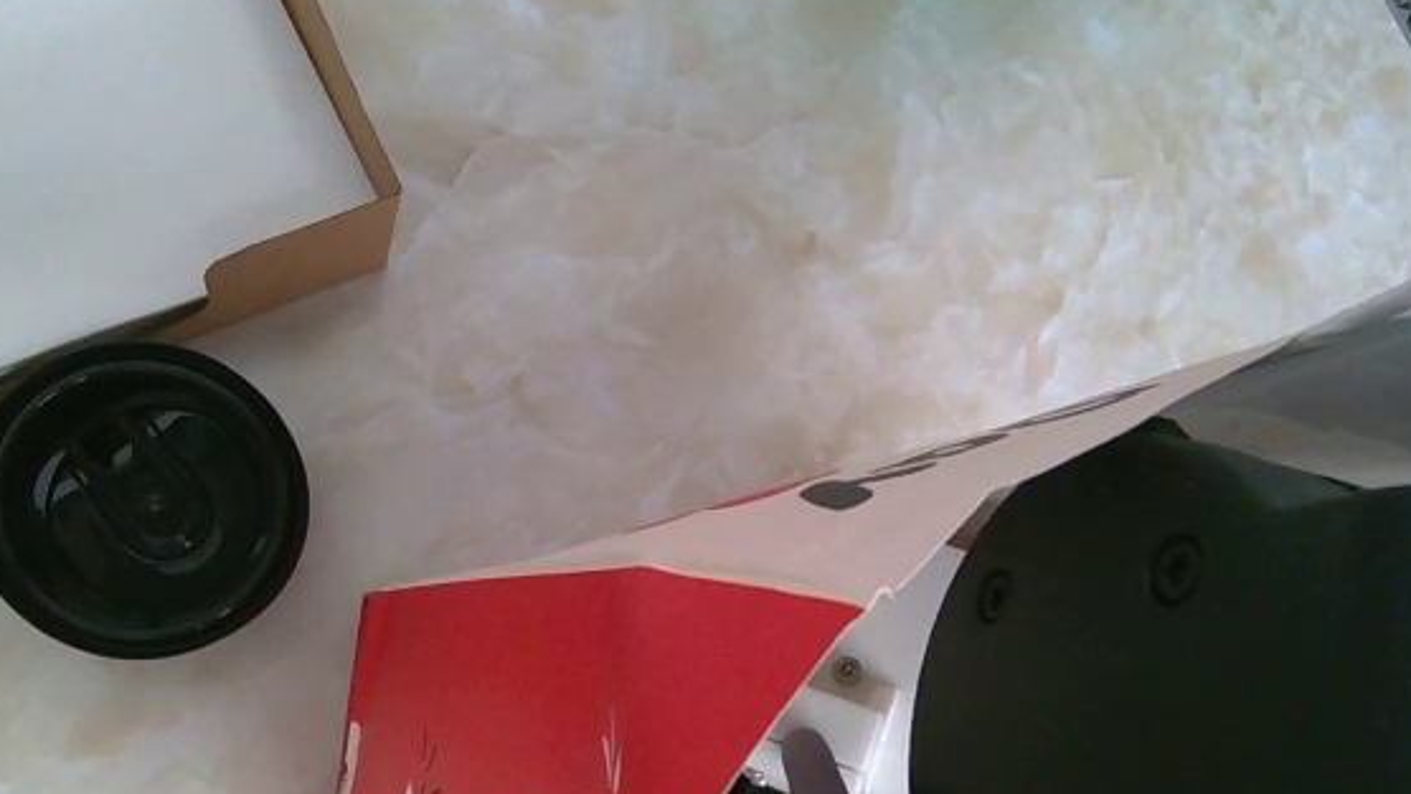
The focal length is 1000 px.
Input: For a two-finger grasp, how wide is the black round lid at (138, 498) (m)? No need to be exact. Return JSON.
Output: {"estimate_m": 0.09}
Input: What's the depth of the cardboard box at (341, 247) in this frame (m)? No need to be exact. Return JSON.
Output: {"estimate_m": 0.31}
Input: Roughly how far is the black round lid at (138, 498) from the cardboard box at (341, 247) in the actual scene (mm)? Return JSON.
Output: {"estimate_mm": 98}
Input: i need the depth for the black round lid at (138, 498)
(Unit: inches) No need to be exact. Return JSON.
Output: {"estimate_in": 12}
